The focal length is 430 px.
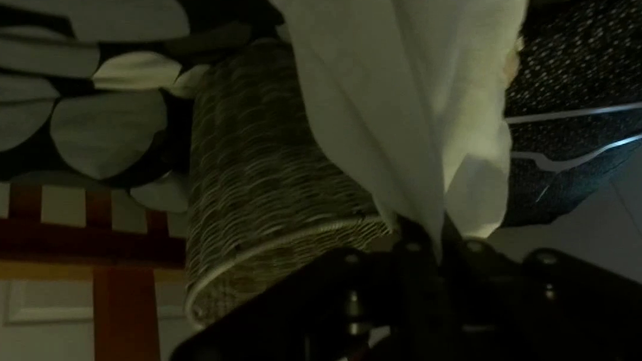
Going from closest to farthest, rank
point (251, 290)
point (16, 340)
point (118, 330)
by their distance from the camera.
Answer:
1. point (251, 290)
2. point (118, 330)
3. point (16, 340)

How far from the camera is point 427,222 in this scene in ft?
0.466

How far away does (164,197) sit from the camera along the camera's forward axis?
0.584 m

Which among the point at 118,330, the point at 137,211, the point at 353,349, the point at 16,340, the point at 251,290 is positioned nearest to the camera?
the point at 353,349

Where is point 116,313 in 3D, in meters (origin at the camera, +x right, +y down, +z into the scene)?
(-0.280, 0.183, 0.608)

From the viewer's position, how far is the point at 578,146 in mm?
645

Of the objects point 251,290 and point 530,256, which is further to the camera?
point 251,290

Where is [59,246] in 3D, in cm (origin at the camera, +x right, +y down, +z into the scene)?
(-34.5, 8.7, 58.9)

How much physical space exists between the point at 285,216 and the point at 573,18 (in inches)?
17.20

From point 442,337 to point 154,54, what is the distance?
1.484 ft

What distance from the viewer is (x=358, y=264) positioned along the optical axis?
11.6 centimetres

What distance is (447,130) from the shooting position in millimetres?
151

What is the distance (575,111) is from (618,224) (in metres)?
0.769

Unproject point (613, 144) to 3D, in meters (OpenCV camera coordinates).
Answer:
(0.458, -0.056, 0.665)

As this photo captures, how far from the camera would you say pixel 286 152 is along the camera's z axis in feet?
1.306

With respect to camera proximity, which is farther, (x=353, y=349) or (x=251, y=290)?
(x=251, y=290)

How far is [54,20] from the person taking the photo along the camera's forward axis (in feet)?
1.261

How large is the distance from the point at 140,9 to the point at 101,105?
0.133 meters

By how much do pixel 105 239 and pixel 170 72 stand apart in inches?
11.43

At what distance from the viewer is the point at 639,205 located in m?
1.132

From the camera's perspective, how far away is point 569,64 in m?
0.527
